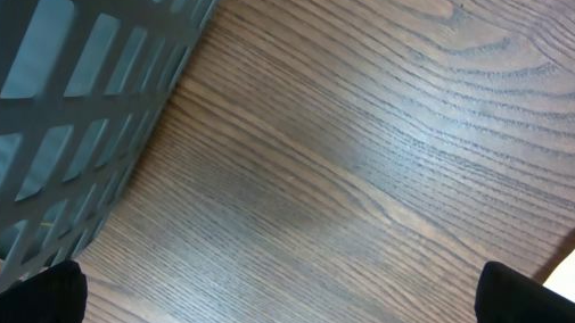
- estimated depth of the surface at 147,317: 27.7 cm.
- distance from camera to the surface at 531,99: 23.4 cm.
- depth at the surface at 512,82: 23.3 cm.
